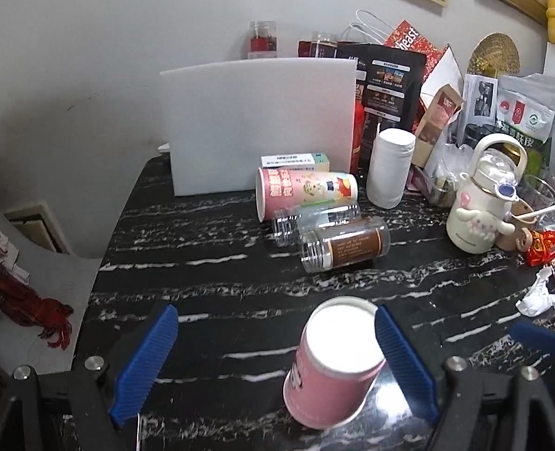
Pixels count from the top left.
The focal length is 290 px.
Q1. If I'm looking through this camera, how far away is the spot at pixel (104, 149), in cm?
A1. About 67.6 centimetres from the camera.

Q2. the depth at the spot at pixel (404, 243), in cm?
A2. That's 43.6 centimetres.

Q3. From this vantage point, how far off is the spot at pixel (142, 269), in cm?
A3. That's 40.3 centimetres.

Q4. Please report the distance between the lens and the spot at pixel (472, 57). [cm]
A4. About 48.4 centimetres from the camera.

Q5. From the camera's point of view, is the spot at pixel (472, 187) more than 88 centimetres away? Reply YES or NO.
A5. NO.

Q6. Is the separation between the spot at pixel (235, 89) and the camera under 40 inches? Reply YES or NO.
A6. YES.

